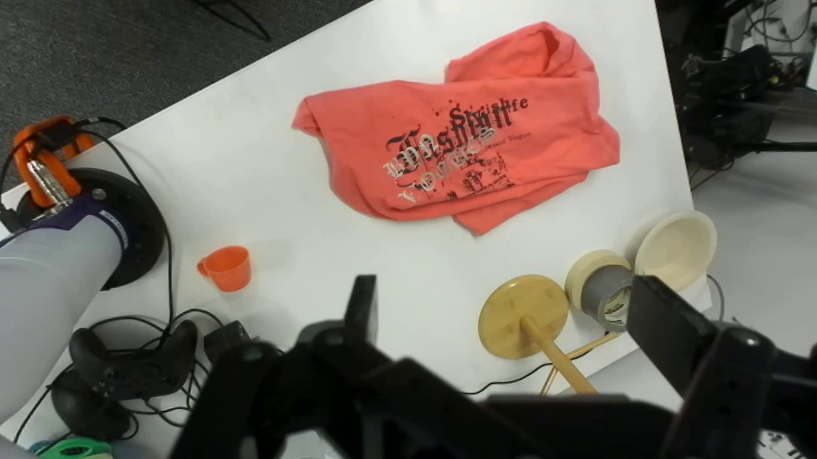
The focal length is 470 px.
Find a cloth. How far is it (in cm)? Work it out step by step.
Location: (459, 150)
Opposite edges: (331, 186), (599, 100)
Apparent size = √((599 − 331)² + (186 − 100)²) = 281 px
Real size ≈ 39.9 cm
Depth = focal length × real size / apparent size = 470 × 39.9 / 281 = 66.7 cm
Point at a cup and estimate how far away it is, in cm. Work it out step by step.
Location: (231, 271)
Opposite edges: (209, 278), (250, 260)
Apparent size = √((250 − 209)² + (278 − 260)²) = 45 px
Real size ≈ 5.6 cm
Depth = focal length × real size / apparent size = 470 × 5.6 / 45 = 58.5 cm
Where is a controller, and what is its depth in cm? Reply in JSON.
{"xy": [137, 370], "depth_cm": 63.9}
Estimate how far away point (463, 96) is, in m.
0.630
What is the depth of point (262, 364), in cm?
10.4
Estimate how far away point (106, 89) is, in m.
1.212
